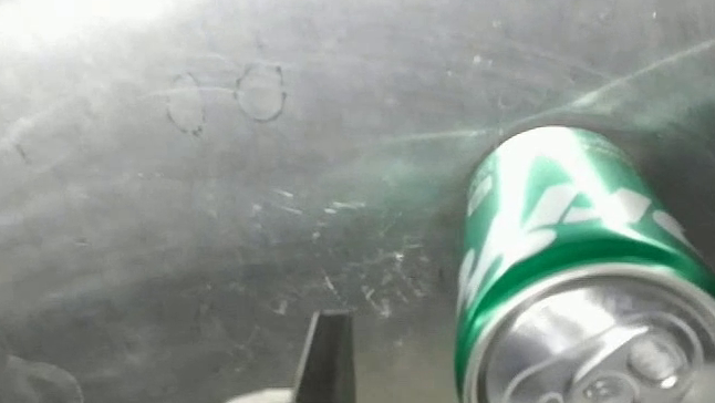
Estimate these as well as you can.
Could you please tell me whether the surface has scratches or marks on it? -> Yes, the surface has visible scratches and marks.
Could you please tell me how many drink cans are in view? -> Just one
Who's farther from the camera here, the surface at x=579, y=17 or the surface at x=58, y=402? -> the surface at x=58, y=402
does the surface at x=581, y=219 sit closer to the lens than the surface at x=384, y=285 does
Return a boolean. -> true
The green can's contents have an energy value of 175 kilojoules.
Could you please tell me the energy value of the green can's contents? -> 175 kilojoules
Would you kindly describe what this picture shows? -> A green and silver drink can lies on its side on a scuffed grey metallic surface, with a dark gripper finger visible at the bottom edge.
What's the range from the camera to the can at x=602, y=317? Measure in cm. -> ~14.4 cm
